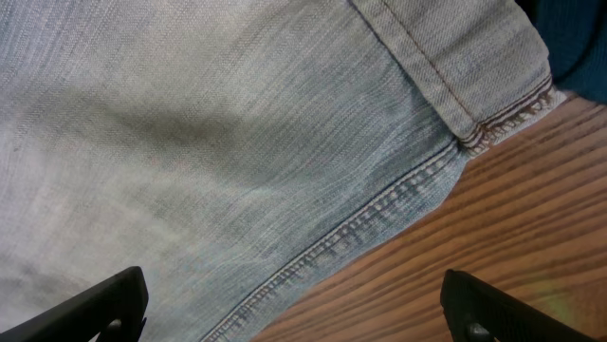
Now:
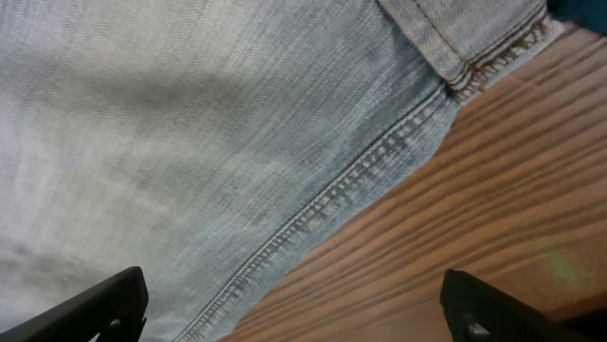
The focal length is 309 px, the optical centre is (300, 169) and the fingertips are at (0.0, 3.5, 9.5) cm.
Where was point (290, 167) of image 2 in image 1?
[304, 205]
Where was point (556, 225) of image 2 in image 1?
[554, 270]
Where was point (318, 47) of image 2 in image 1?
[341, 99]
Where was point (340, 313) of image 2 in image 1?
out of view
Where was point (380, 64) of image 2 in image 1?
[397, 117]
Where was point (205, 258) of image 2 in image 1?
[211, 286]
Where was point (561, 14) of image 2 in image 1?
[565, 87]
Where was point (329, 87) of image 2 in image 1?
[348, 135]
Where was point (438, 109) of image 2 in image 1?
[450, 162]
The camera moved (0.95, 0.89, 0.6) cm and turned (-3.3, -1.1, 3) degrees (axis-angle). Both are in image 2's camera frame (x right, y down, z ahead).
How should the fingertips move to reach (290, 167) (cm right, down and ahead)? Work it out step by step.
Same point in image 1: (304, 205)
Lens distortion: small
Corrected for the turn = (304, 205) rotated by (3.3, 1.1, -3) degrees = (311, 187)
Parallax in x = 311 - 290 = 21 px
Pixels from centre = 311 - 300 = 11 px
Depth = (focal length · move right - pixels from centre · move ahead) / parallax = (309 · 0.95 - 11 · 0.6) / 21 = (293.55 - 6.6) / 21 = 286.95 / 21 = 13.7 cm
Right of the camera = (x - centre x) · depth / focal length = (290 - 300) · 13.7 / 309 = -0.4 cm
Down from the camera = (y - centre y) · depth / focal length = (167 - 169) · 13.7 / 309 = -0.1 cm
From the fingertips = (right, down, depth) - fingertips = (-0.4, -0.1, 13.7) - (0.0, 3.5, 9.5) = (-0.4, -3.6, 4.2) cm
Is that point where the fingertips would close? no
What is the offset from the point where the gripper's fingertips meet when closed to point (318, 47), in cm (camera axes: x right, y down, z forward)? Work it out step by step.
Same point in image 1: (341, 99)
Lens distortion: small
Corrected for the turn = (341, 99) rotated by (3.3, 1.1, -3) degrees = (343, 78)
Parallax in y = 78 - 47 = 31 px
Pixels from centre = 78 - 169 = -91 px
Depth = (focal length · move down - pixels from centre · move ahead) / parallax = (309 · 0.89 - (-91) · 0.6) / 31 = (275.01 - (-54.6)) / 31 = 329.61 / 31 = 10.6 cm
Right of the camera = (x - centre x) · depth / focal length = (318 - 300) · 10.6 / 309 = 0.6 cm
Down from the camera = (y - centre y) · depth / focal length = (47 - 169) · 10.6 / 309 = -4.2 cm
From the fingertips = (right, down, depth) - fingertips = (0.6, -4.2, 10.6) - (0.0, 3.5, 9.5) = (0.6, -7.7, 1.1) cm
Is that point where the fingertips would close? no
